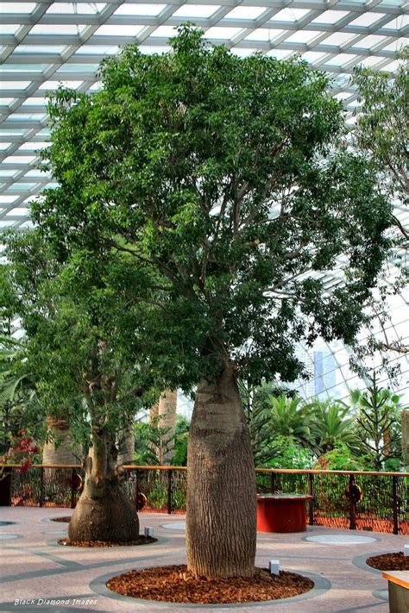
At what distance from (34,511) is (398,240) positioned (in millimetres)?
13537

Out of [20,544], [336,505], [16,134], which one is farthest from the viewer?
[16,134]

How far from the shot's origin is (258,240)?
396 inches

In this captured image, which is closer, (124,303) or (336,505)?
(124,303)

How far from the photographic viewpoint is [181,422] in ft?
117

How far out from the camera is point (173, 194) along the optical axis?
8.97m

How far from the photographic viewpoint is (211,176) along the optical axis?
29.1ft

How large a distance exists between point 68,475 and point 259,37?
13331 millimetres

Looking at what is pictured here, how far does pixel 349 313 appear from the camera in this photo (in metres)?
10.2

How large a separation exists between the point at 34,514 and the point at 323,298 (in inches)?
488

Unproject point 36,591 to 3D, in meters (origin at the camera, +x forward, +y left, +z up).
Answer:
(8.91, 2.04, -3.48)

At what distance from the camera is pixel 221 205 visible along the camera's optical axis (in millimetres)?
10109

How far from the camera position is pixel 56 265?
1466 cm

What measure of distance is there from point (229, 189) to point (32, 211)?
2835mm

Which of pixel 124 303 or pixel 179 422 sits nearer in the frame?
pixel 124 303

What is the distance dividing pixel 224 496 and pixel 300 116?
5.01 meters

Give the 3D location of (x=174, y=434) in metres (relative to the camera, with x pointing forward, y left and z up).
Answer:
(24.31, 0.99, -4.25)

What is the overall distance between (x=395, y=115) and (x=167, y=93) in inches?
160

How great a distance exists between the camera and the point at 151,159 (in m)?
8.96

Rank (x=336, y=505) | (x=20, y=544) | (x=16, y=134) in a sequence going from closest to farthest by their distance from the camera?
(x=20, y=544), (x=336, y=505), (x=16, y=134)

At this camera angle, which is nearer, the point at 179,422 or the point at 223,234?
the point at 223,234

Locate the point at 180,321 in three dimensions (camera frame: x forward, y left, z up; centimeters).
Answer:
(941, 31, -19)

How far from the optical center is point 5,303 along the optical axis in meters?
13.9
